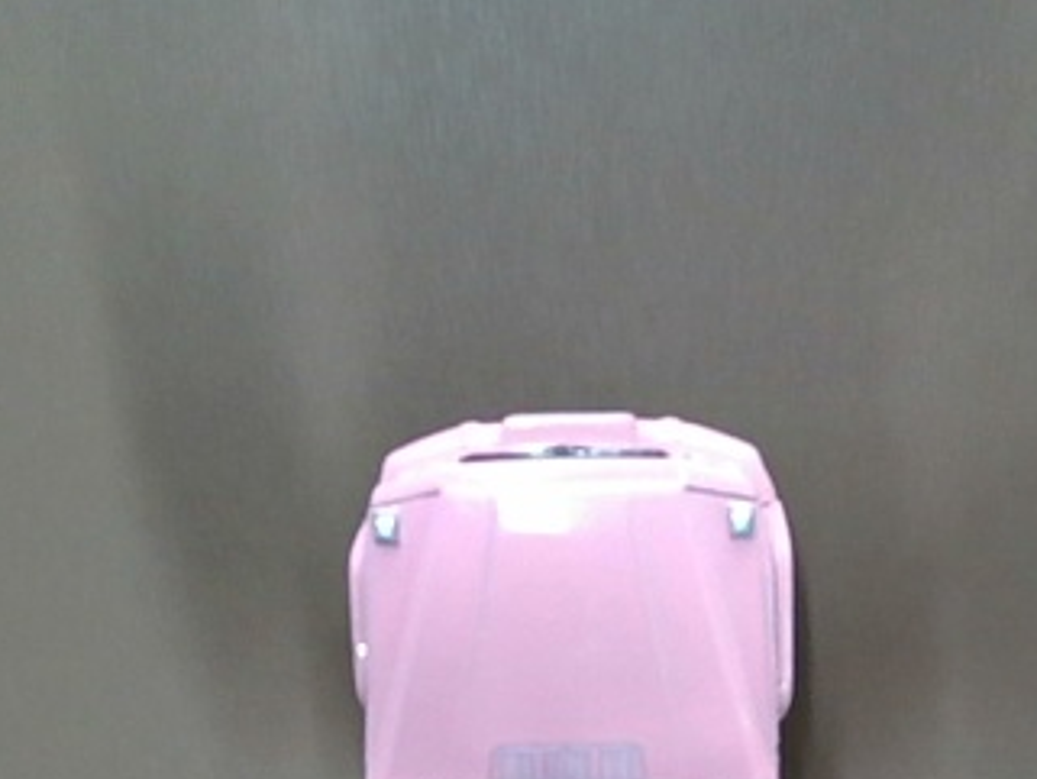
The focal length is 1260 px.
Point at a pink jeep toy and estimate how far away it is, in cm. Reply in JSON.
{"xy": [570, 580], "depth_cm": 12.9}
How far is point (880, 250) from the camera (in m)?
0.157
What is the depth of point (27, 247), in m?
0.156
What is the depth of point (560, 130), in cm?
15.5
